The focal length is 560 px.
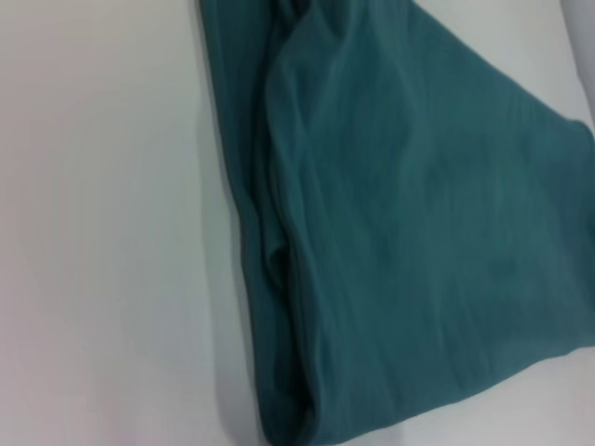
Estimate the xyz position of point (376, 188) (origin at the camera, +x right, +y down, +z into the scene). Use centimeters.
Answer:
(4.0, -1.8, 26.6)

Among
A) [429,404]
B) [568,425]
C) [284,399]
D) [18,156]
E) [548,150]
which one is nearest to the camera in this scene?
[18,156]

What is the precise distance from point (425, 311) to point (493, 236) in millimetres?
135

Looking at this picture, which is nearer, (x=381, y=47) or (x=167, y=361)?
(x=167, y=361)

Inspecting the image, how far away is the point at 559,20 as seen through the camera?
0.889 m

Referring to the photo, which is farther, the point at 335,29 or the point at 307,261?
the point at 335,29

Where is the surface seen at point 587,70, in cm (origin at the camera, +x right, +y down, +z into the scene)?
(49.0, -26.1, 94.7)

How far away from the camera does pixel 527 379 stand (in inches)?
15.51

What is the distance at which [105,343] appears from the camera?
0.511 feet

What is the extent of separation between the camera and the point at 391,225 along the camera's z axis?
275 mm

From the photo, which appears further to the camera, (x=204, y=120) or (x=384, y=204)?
(x=384, y=204)

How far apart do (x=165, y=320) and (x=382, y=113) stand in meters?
0.152

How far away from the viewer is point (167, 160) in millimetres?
190

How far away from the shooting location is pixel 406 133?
0.931ft

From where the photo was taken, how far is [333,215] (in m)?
0.238

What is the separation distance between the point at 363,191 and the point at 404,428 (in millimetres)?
109

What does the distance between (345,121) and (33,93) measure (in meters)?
0.135

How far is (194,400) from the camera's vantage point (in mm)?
174

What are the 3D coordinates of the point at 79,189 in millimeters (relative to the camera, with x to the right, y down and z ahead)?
(-60, -11, 161)

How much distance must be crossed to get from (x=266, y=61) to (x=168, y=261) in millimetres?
105

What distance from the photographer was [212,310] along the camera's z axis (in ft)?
0.618

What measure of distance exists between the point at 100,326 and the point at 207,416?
0.150 ft

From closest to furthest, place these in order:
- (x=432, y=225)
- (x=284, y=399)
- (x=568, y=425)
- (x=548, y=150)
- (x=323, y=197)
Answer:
1. (x=284, y=399)
2. (x=323, y=197)
3. (x=432, y=225)
4. (x=568, y=425)
5. (x=548, y=150)
